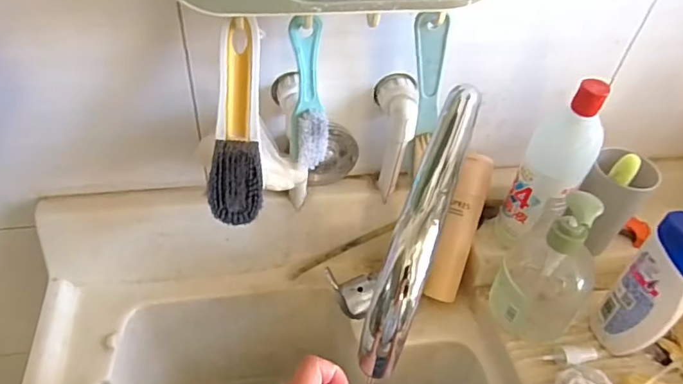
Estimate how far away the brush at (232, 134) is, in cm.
43.5
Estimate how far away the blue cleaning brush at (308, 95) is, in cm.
45.5
